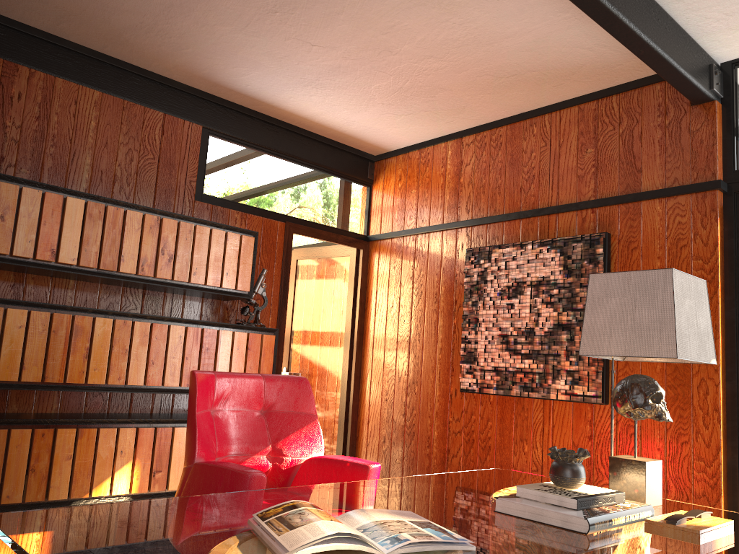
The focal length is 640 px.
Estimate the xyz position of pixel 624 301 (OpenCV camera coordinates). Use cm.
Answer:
(81, 8, 203)

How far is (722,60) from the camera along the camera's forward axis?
3.06 m

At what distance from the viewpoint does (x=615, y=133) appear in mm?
3378

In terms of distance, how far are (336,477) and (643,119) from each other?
2.34 m

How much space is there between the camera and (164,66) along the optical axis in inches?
139

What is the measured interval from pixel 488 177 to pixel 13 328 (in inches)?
106

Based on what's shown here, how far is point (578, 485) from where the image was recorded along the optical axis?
1.80m

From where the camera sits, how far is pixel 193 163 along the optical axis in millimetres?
3763

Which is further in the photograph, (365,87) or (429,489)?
(365,87)

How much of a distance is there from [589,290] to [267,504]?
123 centimetres

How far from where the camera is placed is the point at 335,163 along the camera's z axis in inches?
177

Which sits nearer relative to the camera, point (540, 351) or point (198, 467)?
point (198, 467)

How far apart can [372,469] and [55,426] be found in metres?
1.52

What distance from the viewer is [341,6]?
2.83 m

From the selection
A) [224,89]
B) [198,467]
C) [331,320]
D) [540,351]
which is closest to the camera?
[198,467]

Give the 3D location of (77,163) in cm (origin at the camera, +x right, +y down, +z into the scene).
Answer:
(-151, -59, 331)

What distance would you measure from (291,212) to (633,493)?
2.85 m

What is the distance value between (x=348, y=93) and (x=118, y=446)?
2.25 m

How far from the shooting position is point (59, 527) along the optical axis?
132cm

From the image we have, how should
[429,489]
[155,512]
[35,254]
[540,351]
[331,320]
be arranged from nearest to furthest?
[155,512] < [429,489] < [35,254] < [540,351] < [331,320]

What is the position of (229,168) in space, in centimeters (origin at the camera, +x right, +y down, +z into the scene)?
(-87, -67, 395)

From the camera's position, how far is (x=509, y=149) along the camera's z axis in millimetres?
3869

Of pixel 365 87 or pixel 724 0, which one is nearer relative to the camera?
pixel 724 0
